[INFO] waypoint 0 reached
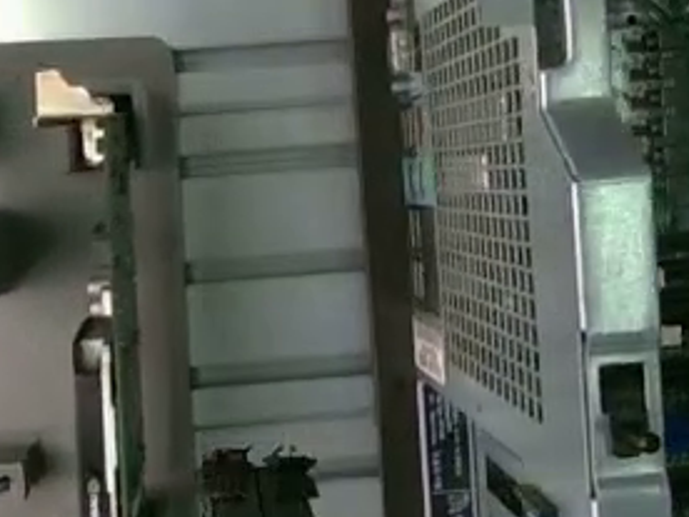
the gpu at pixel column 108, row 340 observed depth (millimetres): 287
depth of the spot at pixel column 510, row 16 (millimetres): 224
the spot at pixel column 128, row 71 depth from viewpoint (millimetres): 352
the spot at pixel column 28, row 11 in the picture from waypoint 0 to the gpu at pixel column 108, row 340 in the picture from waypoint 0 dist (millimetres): 141
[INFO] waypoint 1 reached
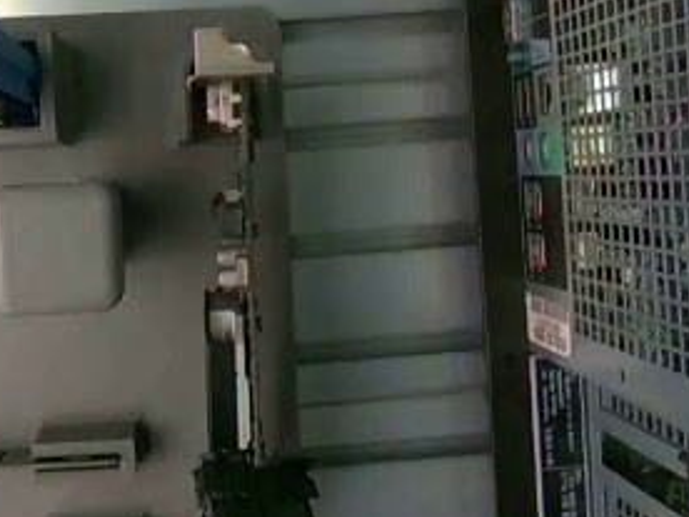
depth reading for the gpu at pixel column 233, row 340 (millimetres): 287
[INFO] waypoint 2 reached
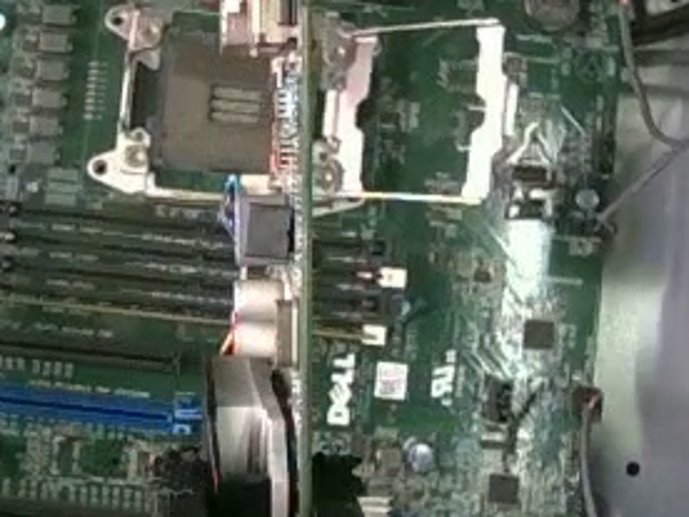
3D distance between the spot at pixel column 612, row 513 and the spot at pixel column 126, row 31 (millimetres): 260
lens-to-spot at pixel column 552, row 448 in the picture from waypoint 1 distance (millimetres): 370
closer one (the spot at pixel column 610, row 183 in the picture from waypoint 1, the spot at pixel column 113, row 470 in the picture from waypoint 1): spot at pixel column 610, row 183 in the picture from waypoint 1
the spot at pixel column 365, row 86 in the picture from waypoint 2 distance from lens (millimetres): 357
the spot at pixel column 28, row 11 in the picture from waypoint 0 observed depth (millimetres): 350
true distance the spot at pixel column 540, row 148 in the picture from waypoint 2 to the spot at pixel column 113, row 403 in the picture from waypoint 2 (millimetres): 184
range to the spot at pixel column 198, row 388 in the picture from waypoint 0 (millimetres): 372
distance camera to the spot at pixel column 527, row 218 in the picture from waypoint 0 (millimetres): 241
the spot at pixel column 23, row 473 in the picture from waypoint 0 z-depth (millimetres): 337
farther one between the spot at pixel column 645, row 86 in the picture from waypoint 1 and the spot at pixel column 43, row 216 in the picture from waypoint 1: spot at pixel column 645, row 86 in the picture from waypoint 1
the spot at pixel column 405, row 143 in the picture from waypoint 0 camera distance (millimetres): 351
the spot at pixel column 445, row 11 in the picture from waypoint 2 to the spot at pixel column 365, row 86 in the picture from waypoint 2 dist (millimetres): 46
